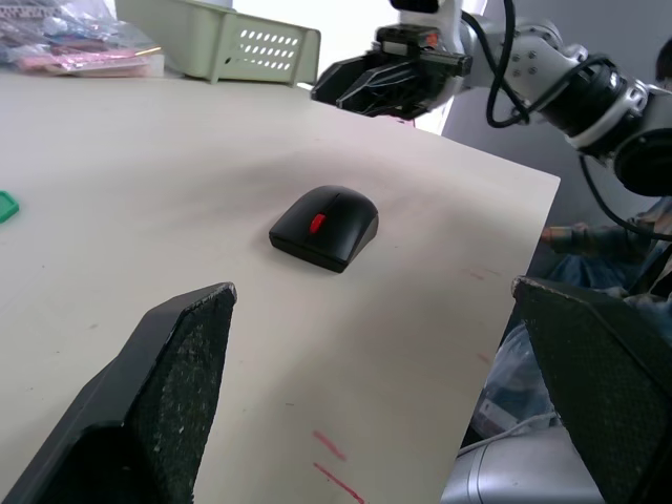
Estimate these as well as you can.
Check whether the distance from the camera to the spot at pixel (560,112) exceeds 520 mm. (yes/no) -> no
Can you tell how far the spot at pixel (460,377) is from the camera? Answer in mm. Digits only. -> 208
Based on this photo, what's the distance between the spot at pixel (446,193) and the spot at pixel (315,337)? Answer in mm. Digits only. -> 327
